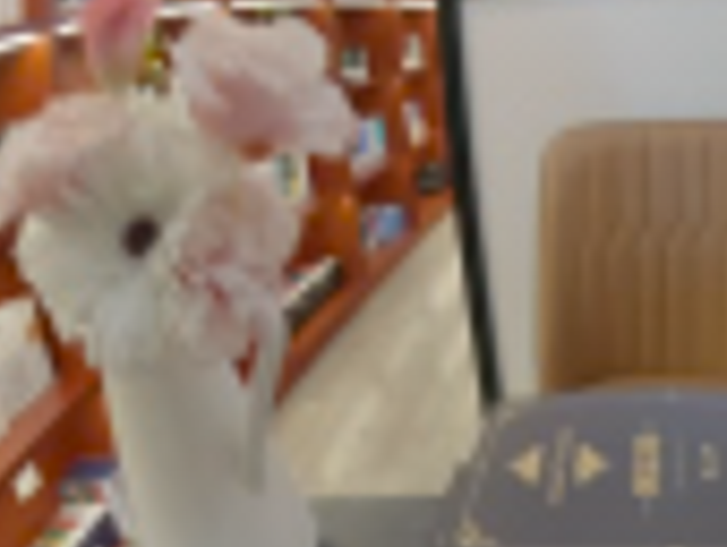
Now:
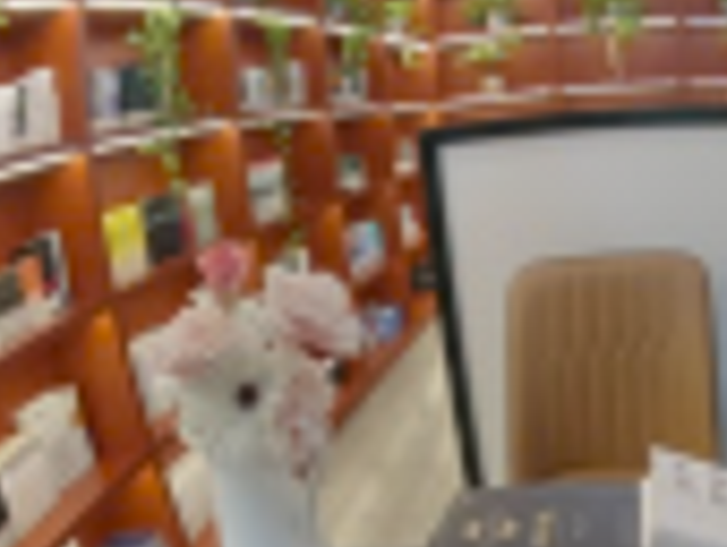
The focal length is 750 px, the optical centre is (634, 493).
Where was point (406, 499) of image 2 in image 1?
[407, 415]
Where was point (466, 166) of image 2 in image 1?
[490, 19]
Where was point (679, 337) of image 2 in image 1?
out of view
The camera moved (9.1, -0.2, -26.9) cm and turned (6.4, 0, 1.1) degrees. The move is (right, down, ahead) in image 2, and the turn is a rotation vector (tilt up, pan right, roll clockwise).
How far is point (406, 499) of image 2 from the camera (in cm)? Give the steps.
Same point in image 1: (407, 415)
Lens distortion: too large to triangulate
Depth ≈ 261.7 cm
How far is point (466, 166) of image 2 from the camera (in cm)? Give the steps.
Same point in image 1: (490, 19)
Lens distortion: too large to triangulate
Depth ≈ 144.1 cm
